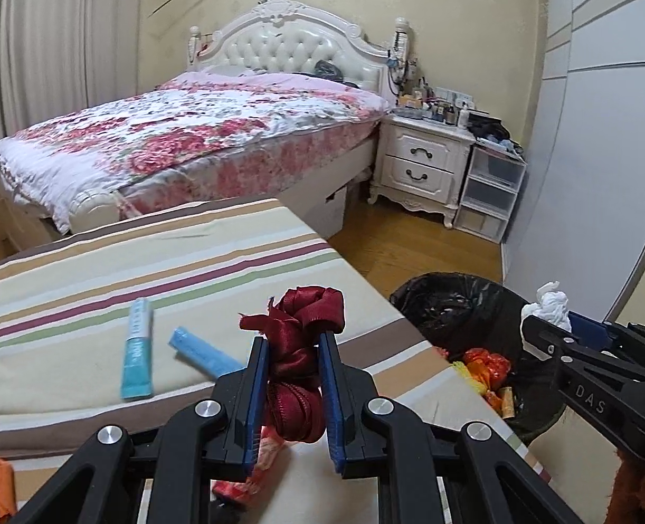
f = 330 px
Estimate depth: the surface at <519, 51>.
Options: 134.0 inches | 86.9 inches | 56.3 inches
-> 56.3 inches
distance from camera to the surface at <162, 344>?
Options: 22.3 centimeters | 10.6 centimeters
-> 22.3 centimeters
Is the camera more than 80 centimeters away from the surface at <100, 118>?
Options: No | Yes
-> Yes
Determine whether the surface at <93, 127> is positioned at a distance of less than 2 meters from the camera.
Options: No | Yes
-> Yes
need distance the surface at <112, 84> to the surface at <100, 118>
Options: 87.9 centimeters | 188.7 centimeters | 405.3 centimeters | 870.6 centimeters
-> 188.7 centimeters
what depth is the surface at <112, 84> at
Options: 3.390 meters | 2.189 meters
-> 2.189 meters
